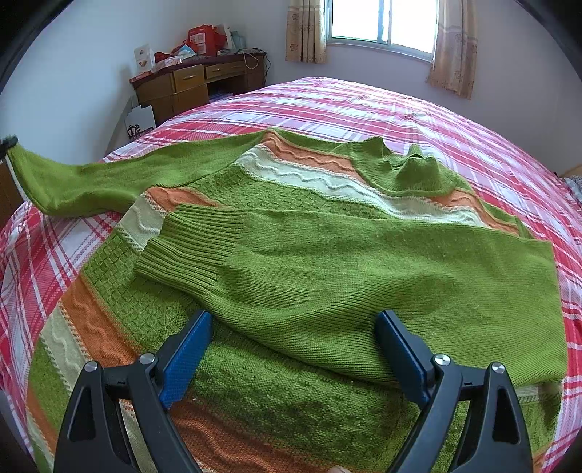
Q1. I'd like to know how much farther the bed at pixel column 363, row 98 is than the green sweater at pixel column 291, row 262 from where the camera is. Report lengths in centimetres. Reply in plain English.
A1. Looks like 42.9 cm.

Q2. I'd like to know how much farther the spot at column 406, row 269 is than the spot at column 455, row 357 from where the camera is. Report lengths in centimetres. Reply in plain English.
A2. Looks like 3.7 cm.

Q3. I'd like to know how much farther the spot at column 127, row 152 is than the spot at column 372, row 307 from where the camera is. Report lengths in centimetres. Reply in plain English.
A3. Looks like 17.1 cm.

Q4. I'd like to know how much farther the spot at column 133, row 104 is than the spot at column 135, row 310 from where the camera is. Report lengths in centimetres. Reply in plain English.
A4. Looks like 105.0 cm.

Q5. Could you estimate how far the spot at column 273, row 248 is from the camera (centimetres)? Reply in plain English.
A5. Approximately 13.7 cm.

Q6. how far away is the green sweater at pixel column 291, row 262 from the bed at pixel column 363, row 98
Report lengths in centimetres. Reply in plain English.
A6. Somewhere around 68.4 cm.

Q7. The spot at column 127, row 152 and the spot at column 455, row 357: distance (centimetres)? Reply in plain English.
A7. About 47.0 cm apart.

